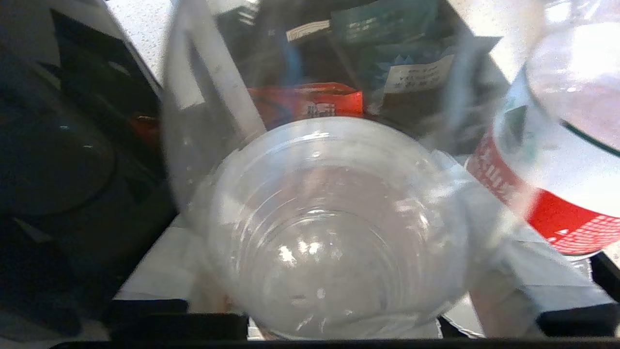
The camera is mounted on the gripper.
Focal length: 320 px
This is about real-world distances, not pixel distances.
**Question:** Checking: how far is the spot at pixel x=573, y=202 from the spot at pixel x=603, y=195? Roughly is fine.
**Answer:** 9 millimeters

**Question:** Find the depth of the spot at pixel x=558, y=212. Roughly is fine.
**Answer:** 117 millimeters

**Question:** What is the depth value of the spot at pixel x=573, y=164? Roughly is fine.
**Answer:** 105 millimeters

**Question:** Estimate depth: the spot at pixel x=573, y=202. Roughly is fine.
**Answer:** 111 millimeters

